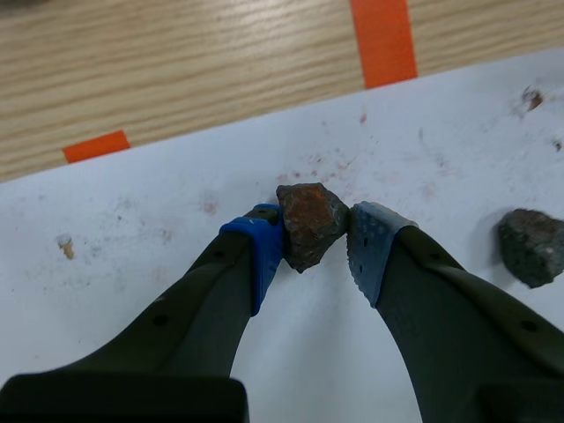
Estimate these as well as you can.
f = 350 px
To grasp the rust-brown rock, the gripper must open about 2.5cm.
Taking depth into account, the white paper located at (131, 229) and the rust-brown rock located at (305, 222) are 6.0cm apart.
